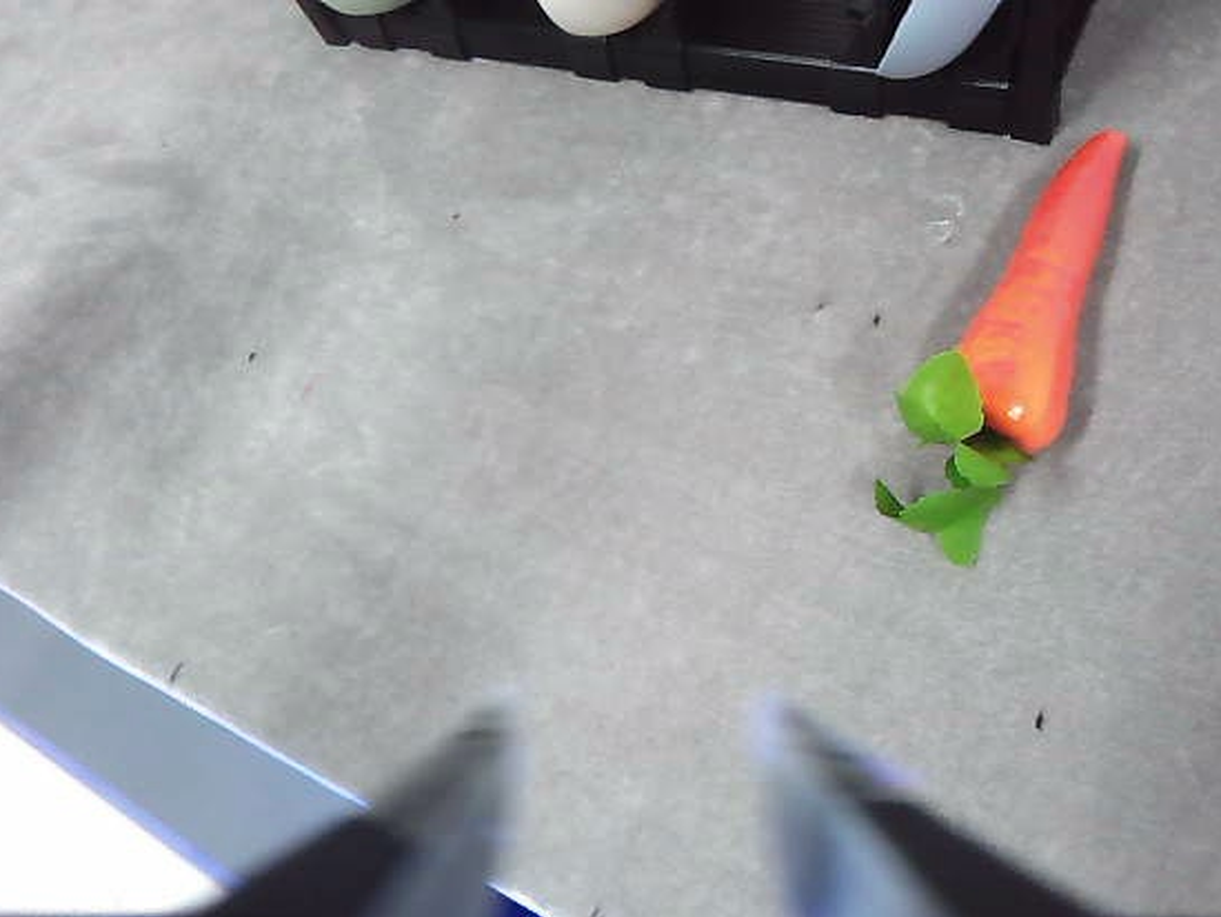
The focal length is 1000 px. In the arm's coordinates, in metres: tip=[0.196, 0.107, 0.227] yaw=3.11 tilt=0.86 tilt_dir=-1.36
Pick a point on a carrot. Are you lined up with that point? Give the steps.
Carrot: at (1020, 343)
Where the gripper would land if it went straight down: (815, 905)
Gap right in the image ≈ 0.085 m
Gap up in the image ≈ 0.172 m
Image right, in the arm's axes = (cos(yaw), sin(yaw)) = (cos(3.11), sin(3.11)) = (-1.000, 0.032)
Image up, in the arm's axes = (-sin(yaw), cos(yaw)) = (-0.032, -1.000)
Move = gap right · image right + gap up · image up = 0.085 · (-1.000, 0.032) + 0.172 · (-0.032, -1.000) = (-0.091, -0.169) m
Goal = tip + move = (0.196, 0.107) + (-0.091, -0.169) = (0.105, -0.062) m
Length of the move = √((-0.091)² + (-0.169)²) = 0.192 m
Lined up (within 0.02 m)? 0.192 ≥ 0.02, so no
